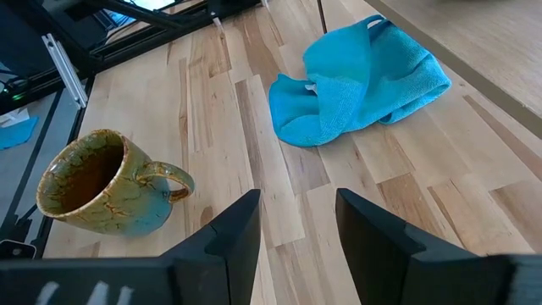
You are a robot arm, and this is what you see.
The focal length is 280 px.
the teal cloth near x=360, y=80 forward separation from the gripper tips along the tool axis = 26.1 cm
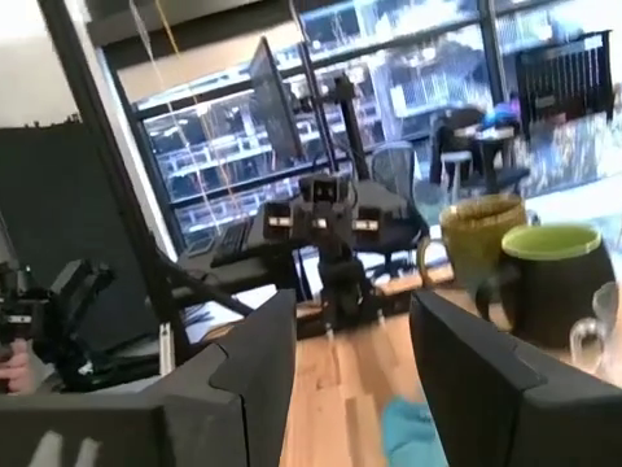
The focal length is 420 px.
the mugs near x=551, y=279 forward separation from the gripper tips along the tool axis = 23.4 cm
